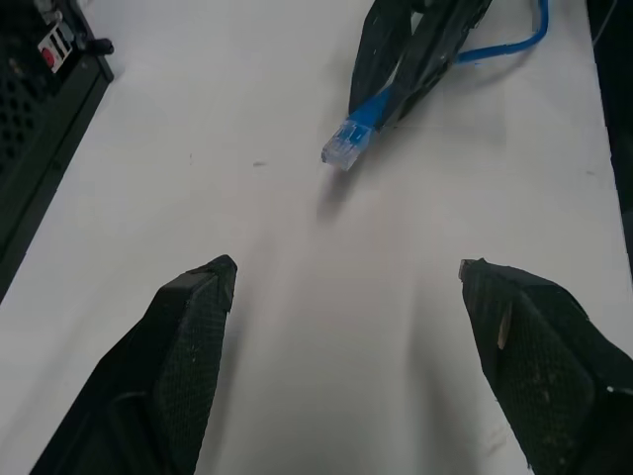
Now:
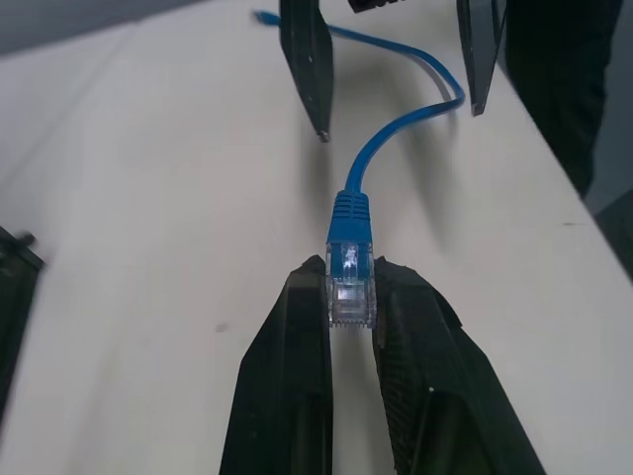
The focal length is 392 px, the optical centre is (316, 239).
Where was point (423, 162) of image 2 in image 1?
[475, 88]
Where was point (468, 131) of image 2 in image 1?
[527, 75]
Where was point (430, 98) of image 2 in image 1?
[504, 36]
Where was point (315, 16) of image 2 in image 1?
out of view
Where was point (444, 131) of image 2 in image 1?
[505, 68]
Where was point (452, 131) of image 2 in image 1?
[512, 70]
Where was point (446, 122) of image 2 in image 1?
[510, 61]
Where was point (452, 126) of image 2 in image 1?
[514, 66]
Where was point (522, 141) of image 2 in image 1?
[573, 98]
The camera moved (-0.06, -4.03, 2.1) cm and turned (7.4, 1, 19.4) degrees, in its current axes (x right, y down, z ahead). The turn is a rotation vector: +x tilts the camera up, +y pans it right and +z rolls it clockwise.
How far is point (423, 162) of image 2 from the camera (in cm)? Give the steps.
In image 1: (475, 88)
Lens distortion: small
With the camera's turn undone = (475, 88) rotated by (-7.4, -1, -19.4) degrees = (412, 103)
Disparity in y = 103 - 162 = -59 px
Pixels from centre = 103 - 239 = -136 px
Depth = (focal length * move down - pixels from centre * move ahead) / disparity = (392 * (-4.03) - (-136) * 2.1) / (-59) = (-1579.76 - (-285.6)) / (-59) = -1294.16 / (-59) = 21.9 cm
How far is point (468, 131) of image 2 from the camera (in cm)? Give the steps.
In image 1: (527, 75)
Lens distortion: small
With the camera's turn undone = (527, 75) rotated by (-7.4, -1, -19.4) degrees = (453, 77)
Disparity in y = 77 - 131 = -54 px
Pixels from centre = 77 - 239 = -162 px
Depth = (focal length * move down - pixels from centre * move ahead) / disparity = (392 * (-4.03) - (-162) * 2.1) / (-54) = (-1579.76 - (-340.2)) / (-54) = -1239.56 / (-54) = 23.0 cm
